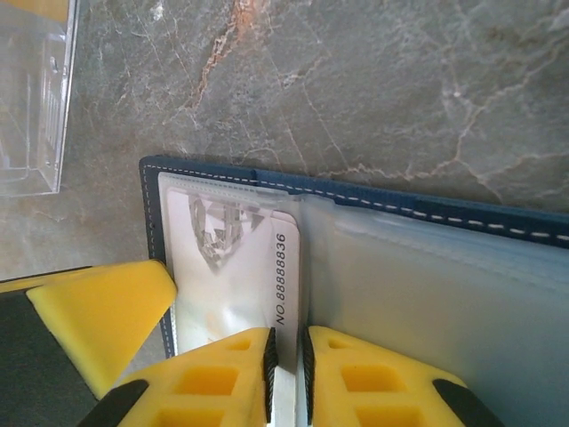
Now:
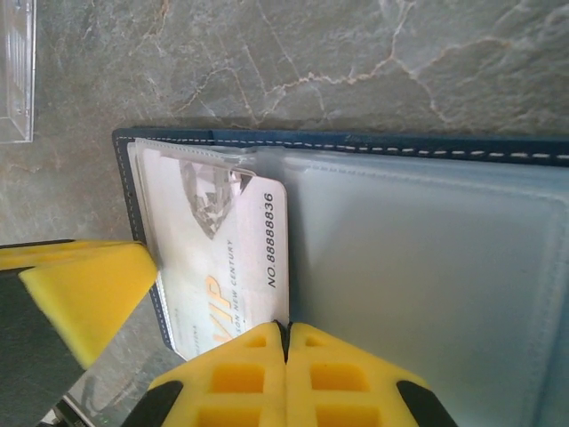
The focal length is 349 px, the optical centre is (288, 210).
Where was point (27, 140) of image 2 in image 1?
[53, 191]
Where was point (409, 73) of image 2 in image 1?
[477, 177]
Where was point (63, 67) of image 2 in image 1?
[94, 128]
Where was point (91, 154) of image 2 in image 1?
[117, 212]
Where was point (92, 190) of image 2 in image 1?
[116, 247]
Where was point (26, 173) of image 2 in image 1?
[50, 221]
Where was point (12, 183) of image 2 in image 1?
[35, 228]
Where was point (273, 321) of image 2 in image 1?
moved
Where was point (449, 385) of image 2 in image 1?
out of view
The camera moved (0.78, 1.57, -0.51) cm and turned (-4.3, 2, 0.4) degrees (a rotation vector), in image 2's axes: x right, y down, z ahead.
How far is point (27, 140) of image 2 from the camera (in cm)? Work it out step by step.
Match in image 1: (53, 191)
Lens distortion: small
Corrected for the turn = (53, 191) rotated by (4.3, -2, -0.4) degrees = (33, 166)
Disparity in y = 166 − 140 = 26 px
Pixels from centre = 166 − 210 = -44 px
Depth = (focal length × move down − pixels from centre × move ahead) ÷ disparity = (349 × 1.57 − (-44) × (-0.51)) ÷ 26 = (547.93 − 22.44) ÷ 26 = 525.49 ÷ 26 = 20.2 cm
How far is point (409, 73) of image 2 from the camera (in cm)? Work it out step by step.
Match in image 1: (477, 177)
Lens distortion: small
Corrected for the turn = (477, 177) rotated by (4.3, -2, -0.4) degrees = (463, 150)
Disparity in y = 150 − 73 = 77 px
Pixels from centre = 150 − 210 = -60 px
Depth = (focal length × move down − pixels from centre × move ahead) ÷ disparity = (349 × 1.57 − (-60) × (-0.51)) ÷ 77 = (547.93 − 30.6) ÷ 77 = 517.33 ÷ 77 = 6.7 cm
